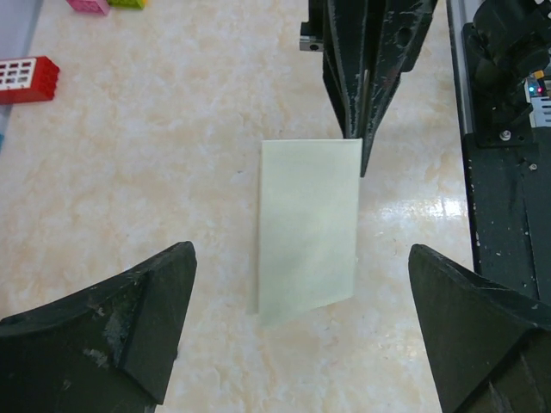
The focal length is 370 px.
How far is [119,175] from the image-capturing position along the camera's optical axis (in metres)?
0.565

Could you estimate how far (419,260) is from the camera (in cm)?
13.1

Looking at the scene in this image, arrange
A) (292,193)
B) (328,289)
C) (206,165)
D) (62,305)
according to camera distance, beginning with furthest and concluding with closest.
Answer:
(206,165), (328,289), (292,193), (62,305)

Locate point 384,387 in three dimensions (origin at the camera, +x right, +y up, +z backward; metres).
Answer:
(0.125, -0.208, -0.418)

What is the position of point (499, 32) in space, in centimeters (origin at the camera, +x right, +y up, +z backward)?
(24.3, 18.9, -38.5)

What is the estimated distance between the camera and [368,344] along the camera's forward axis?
435 mm

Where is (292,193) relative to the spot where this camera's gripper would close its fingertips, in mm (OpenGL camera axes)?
(-1, 26, -37)

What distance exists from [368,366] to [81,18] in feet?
2.409

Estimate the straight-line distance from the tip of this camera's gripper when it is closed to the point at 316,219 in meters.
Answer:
0.051

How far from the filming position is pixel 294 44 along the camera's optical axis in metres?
0.579

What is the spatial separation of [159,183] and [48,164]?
0.192 metres

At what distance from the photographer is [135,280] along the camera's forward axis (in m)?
0.103

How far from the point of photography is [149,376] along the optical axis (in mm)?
109

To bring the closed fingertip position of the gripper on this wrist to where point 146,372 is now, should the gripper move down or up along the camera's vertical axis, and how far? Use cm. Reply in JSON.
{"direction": "down", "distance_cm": 2.8}

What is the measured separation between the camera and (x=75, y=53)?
654mm

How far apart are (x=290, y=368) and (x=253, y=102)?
1.220ft

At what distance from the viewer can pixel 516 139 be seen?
46.2 centimetres

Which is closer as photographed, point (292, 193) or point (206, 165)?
point (292, 193)

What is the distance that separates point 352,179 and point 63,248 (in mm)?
490

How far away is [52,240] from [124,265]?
0.123m

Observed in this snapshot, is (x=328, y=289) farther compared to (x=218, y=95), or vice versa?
(x=218, y=95)

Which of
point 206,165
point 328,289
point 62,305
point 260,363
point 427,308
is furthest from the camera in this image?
point 206,165

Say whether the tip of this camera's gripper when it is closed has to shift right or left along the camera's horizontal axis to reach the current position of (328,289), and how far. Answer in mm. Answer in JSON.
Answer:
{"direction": "right", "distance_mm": 21}

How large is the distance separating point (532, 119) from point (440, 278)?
0.487 meters

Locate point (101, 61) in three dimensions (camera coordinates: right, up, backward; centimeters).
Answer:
(-29.1, 24.3, -63.8)

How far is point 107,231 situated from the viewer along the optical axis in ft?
1.775

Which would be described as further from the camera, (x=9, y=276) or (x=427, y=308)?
(x=9, y=276)
